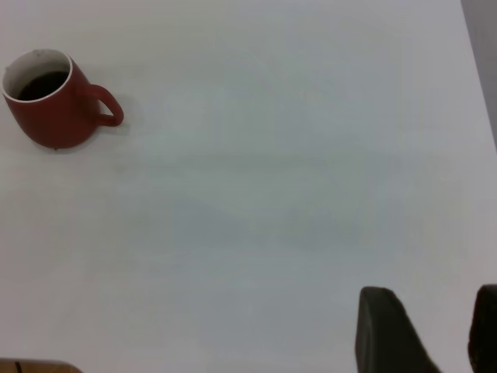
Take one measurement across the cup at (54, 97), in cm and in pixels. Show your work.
Real size ≈ 8.7 cm
Edges: (14, 118), (87, 81)
Apparent size = √((87 - 14)² + (118 - 81)²) = 82 px
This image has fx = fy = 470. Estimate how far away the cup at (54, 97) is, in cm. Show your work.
Depth = focal length × real size / apparent size = 470 × 8.7 / 82 = 49.9 cm
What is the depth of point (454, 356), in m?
0.443
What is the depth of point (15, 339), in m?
0.460
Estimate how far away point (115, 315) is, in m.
0.471
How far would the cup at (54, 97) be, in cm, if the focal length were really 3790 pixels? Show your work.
Depth = focal length × real size / apparent size = 3790 × 8.7 / 82 = 402.1 cm
